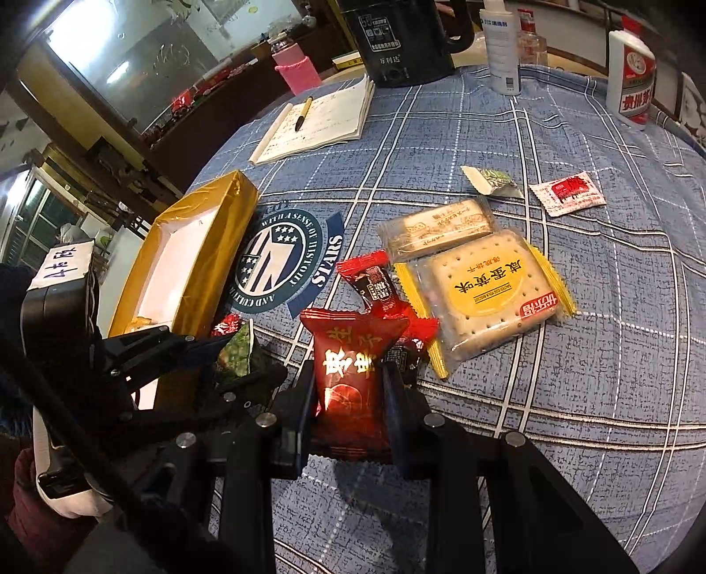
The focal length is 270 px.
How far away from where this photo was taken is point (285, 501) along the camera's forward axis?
0.150 m

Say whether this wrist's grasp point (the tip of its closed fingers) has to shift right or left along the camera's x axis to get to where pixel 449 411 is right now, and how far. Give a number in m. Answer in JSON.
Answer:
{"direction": "right", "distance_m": 0.058}

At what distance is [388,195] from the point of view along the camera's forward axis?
0.762 ft

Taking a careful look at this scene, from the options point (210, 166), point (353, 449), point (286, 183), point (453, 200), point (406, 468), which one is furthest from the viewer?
point (210, 166)

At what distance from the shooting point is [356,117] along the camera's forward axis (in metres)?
0.296

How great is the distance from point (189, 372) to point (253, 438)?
0.550 ft

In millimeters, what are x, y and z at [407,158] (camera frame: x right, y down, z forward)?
(59, -141, 247)

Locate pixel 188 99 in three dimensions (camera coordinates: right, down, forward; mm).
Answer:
(-886, -1086, 996)

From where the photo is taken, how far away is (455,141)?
236 mm

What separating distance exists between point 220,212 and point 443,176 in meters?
0.211

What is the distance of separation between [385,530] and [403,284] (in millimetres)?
163

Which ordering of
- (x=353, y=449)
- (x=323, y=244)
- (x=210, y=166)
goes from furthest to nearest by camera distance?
1. (x=210, y=166)
2. (x=323, y=244)
3. (x=353, y=449)

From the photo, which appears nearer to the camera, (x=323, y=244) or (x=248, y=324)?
(x=248, y=324)

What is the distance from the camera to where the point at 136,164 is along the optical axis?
2.939ft

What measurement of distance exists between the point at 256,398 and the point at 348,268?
106 mm

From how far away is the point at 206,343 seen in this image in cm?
16.8

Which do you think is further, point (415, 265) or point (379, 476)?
point (415, 265)

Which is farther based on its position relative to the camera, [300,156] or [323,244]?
[300,156]

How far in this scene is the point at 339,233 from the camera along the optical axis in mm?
234

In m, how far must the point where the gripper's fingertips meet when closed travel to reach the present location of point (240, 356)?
0.082

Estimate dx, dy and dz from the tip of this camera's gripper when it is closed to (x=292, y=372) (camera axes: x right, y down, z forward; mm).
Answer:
(-43, 18, 62)

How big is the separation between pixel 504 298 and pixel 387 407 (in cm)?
9.9

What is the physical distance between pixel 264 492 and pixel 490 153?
294 millimetres

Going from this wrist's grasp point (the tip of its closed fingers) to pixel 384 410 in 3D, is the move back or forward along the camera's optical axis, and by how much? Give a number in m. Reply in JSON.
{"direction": "back", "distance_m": 0.026}

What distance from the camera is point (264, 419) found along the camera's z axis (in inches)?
3.02

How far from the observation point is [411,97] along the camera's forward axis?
12.03 inches

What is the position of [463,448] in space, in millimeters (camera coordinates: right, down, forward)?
(31, 42, 63)
